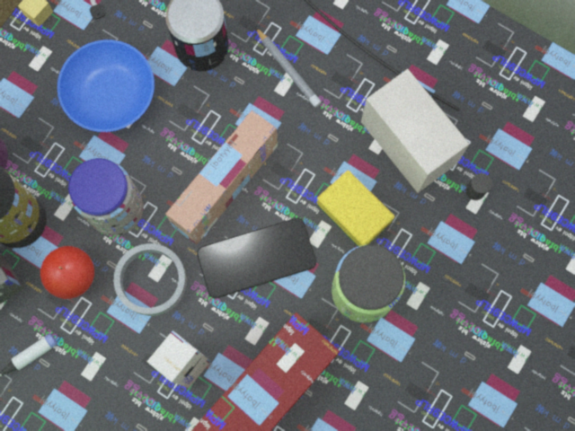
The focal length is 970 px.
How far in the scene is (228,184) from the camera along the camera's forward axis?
3.965 feet

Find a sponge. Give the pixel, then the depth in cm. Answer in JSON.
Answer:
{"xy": [355, 209], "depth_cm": 124.7}

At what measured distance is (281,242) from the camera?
1.267m

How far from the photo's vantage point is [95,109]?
131.1 centimetres

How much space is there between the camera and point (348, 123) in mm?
1310

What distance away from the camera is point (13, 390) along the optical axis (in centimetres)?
123.7

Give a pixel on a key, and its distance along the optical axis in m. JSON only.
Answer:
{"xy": [96, 10], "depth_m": 1.342}

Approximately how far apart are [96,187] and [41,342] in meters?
0.224

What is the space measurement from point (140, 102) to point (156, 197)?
13.2cm

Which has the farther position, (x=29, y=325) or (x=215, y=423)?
(x=29, y=325)

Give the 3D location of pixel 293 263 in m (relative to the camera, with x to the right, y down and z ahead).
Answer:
(0.008, 0.063, 1.261)

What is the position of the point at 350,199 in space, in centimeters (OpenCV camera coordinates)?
(8.2, -2.0, 125.0)

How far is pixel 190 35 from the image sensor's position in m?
1.220

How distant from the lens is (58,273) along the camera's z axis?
1.206 m

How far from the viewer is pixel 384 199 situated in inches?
50.68

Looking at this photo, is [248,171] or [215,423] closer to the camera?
[215,423]

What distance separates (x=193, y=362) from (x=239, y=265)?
0.194 m

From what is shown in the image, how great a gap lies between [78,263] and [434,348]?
0.466 metres
